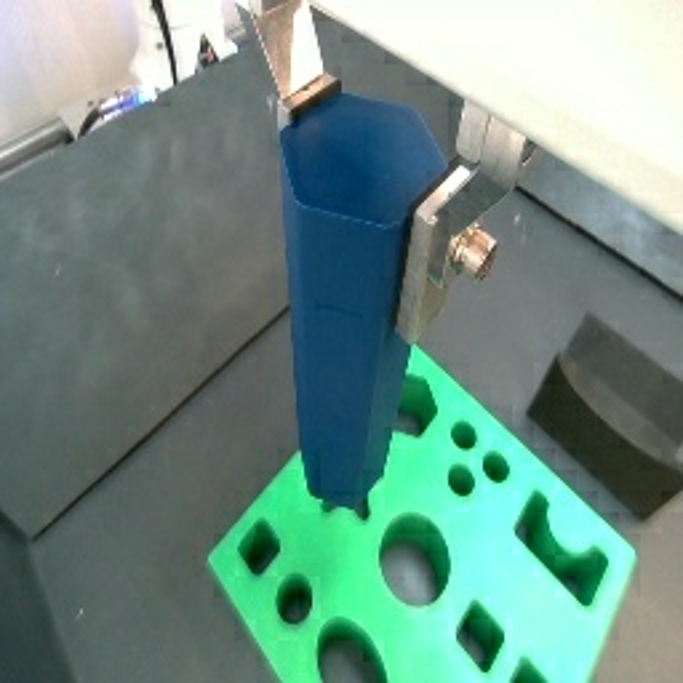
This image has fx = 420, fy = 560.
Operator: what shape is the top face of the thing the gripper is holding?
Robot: a hexagon
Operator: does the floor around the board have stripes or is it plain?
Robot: it's plain
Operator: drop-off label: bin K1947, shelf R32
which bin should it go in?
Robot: K1947
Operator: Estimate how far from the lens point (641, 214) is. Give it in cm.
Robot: about 55.0 centimeters
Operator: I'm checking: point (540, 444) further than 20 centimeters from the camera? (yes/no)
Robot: yes
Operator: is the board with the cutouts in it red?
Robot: no, it's green
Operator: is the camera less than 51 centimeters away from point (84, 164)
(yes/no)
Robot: yes
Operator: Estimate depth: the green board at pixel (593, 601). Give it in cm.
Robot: about 29.0 centimeters
